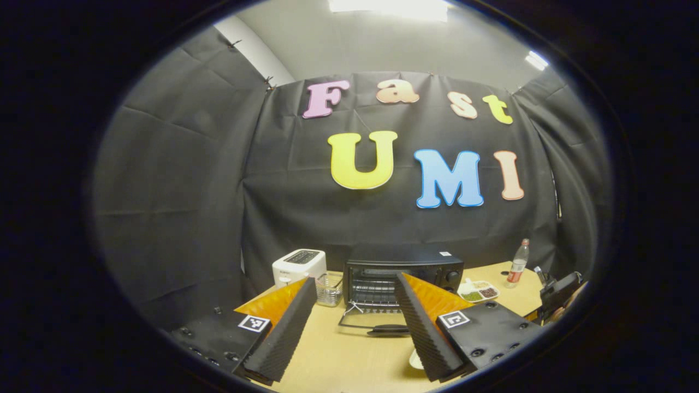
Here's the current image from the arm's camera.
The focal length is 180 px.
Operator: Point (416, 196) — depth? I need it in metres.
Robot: 0.779
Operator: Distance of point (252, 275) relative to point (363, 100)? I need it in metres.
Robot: 1.397
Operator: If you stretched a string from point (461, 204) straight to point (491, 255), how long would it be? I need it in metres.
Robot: 0.381
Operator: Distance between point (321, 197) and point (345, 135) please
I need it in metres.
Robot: 0.402
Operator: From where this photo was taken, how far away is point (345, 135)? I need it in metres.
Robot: 0.878
